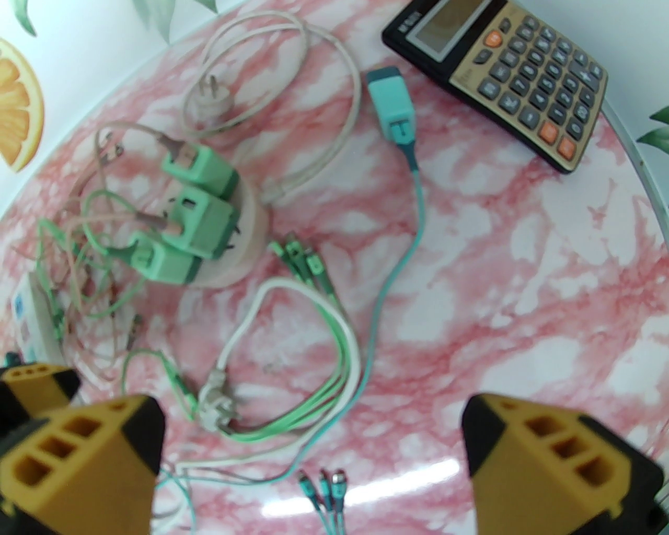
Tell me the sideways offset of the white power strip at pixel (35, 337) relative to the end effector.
left: 356 mm
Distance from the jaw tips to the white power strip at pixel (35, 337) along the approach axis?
178 mm
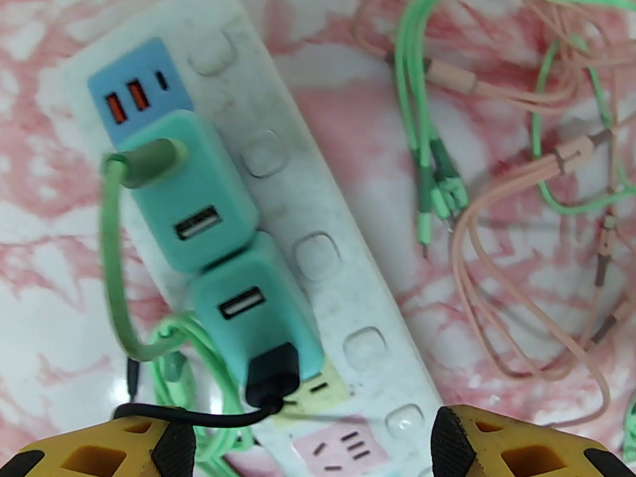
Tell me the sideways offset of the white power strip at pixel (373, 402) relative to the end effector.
right: 34 mm
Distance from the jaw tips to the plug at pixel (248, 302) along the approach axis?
31 mm
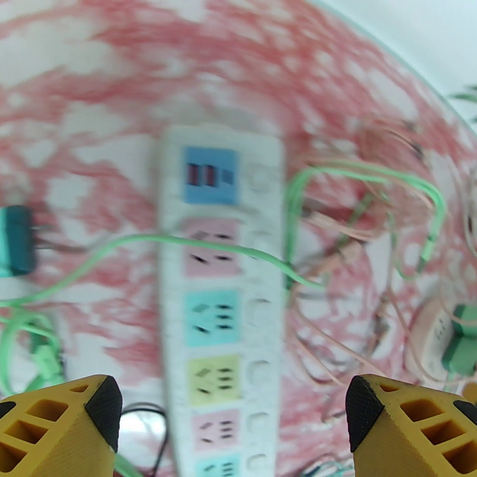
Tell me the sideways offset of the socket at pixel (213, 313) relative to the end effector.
left: 2 mm
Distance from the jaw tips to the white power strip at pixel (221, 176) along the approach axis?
120 mm
